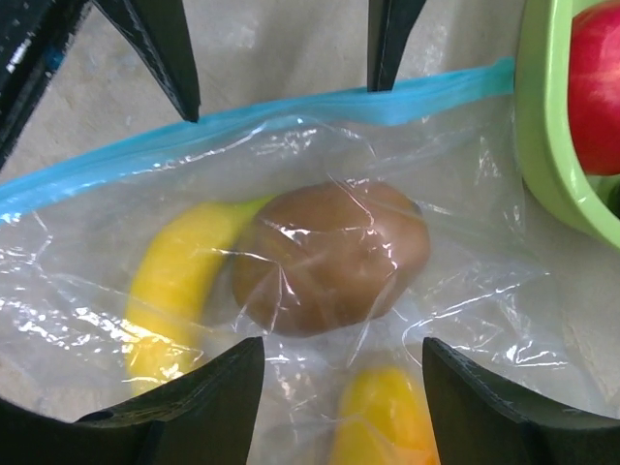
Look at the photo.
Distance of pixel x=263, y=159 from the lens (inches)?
8.8 inches
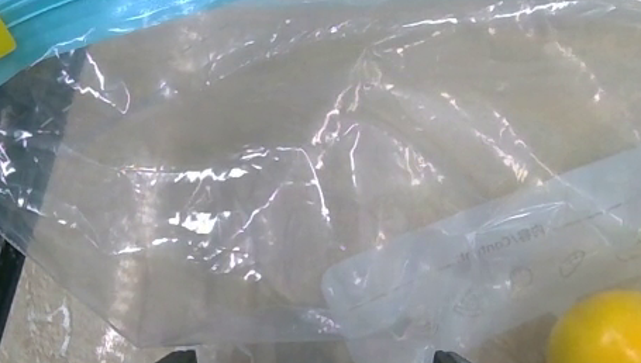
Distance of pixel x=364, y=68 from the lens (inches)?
7.4 inches
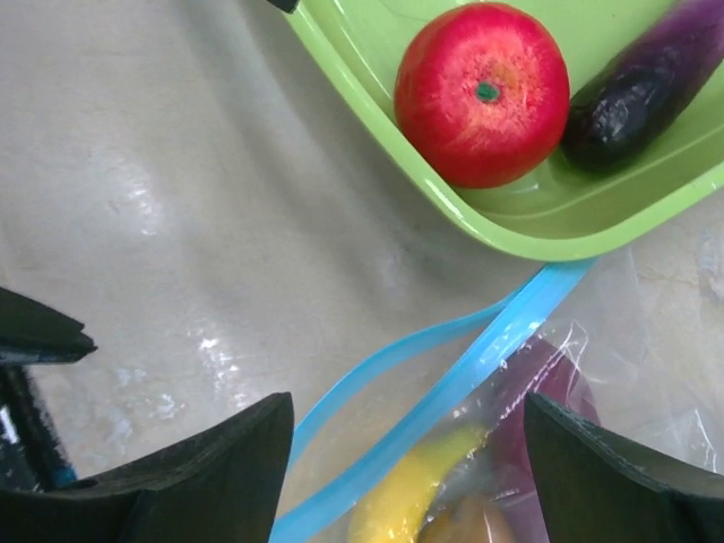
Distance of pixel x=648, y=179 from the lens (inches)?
8.2 inches
